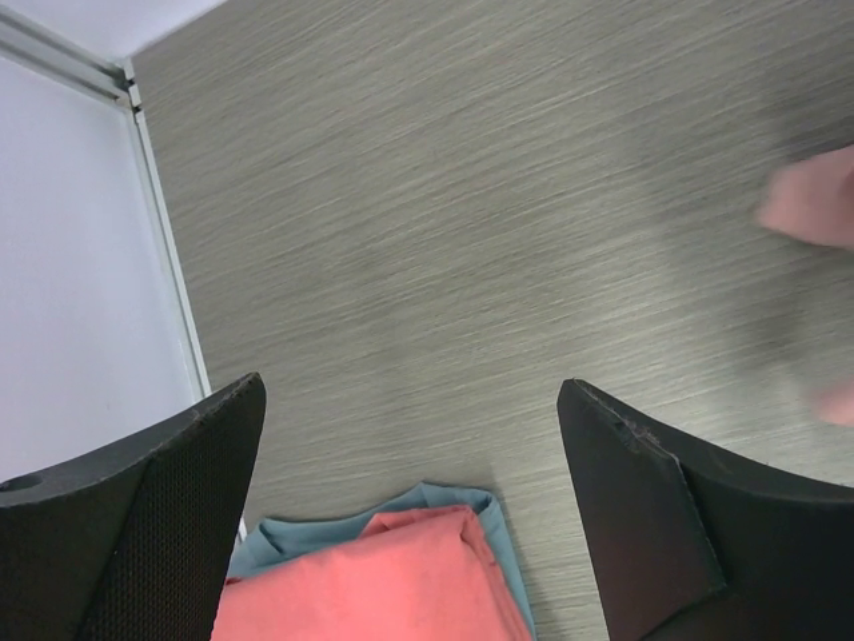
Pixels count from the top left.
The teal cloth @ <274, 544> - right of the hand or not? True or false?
False
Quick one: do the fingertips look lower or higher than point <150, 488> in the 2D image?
Higher
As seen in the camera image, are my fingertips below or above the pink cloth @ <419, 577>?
Above
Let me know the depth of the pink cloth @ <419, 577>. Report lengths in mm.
359 millimeters
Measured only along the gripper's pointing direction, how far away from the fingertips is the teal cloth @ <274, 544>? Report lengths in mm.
60 millimeters
